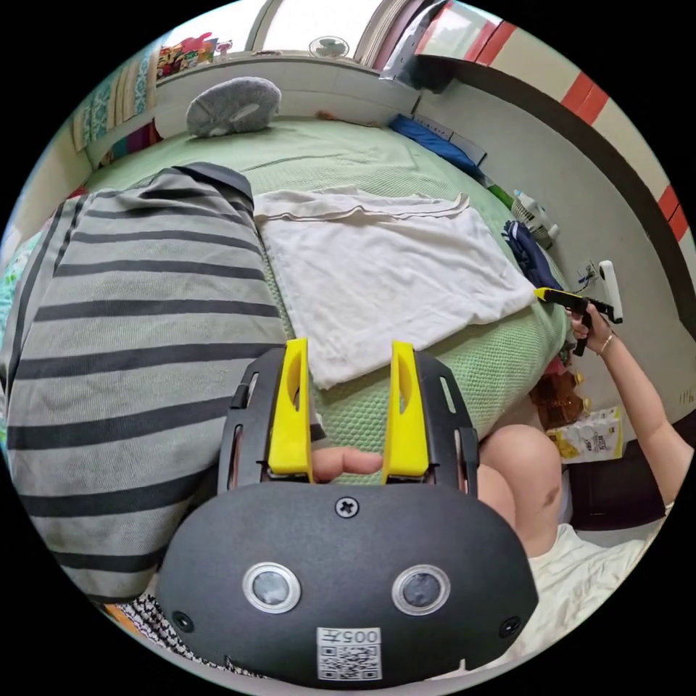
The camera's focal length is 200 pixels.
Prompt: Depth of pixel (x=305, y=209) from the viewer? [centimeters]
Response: Pixel (x=305, y=209) sits about 33.0 centimeters away.

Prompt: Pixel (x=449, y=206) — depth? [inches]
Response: Pixel (x=449, y=206) sits about 18.9 inches away.

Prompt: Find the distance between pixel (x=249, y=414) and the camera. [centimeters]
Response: Depth: 7.6 centimeters.

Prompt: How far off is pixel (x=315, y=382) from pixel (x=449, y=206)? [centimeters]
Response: approx 63.7 centimeters

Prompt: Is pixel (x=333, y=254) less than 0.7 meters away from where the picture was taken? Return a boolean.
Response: True

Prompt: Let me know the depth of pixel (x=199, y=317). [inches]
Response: 5.0 inches.

